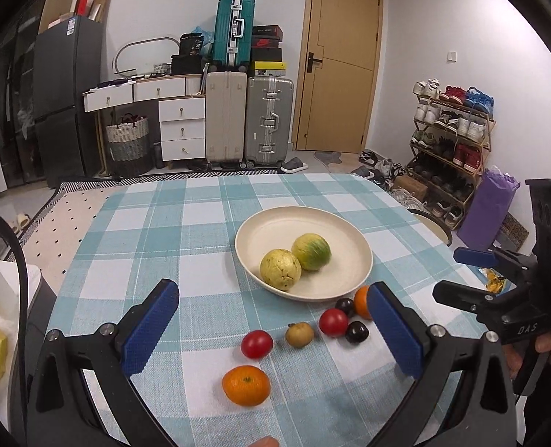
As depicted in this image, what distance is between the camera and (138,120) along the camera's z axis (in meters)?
1.528

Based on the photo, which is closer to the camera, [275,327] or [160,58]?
[275,327]

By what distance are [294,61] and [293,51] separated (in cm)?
11.4

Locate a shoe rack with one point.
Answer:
(451,132)

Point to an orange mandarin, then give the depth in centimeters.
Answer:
(246,384), 15.6 centimeters

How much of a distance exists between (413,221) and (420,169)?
1.586 meters

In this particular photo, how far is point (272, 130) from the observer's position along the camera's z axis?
67.33 inches

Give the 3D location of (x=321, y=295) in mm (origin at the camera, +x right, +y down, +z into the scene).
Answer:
(62, 98, 291)

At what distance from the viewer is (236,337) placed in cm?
23.8

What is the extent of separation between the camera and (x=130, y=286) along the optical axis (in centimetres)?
27.1

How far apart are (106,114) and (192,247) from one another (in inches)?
78.64

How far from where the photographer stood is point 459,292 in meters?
0.117

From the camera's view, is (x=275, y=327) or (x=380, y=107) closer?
(x=275, y=327)

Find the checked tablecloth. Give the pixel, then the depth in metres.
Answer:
(139, 250), 0.335 metres

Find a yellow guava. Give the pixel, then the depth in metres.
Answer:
(280, 269), 0.273 metres

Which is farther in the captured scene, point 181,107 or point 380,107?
point 380,107

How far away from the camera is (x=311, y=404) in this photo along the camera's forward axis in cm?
16.6

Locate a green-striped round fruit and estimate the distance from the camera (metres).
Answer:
[311, 251], 0.310 metres

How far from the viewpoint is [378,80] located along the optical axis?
213.2 cm

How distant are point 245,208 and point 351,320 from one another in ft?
1.035

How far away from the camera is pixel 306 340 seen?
224mm

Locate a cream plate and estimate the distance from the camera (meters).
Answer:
(271, 228), 0.411 meters

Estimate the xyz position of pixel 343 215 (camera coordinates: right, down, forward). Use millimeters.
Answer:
(153, -18, 496)
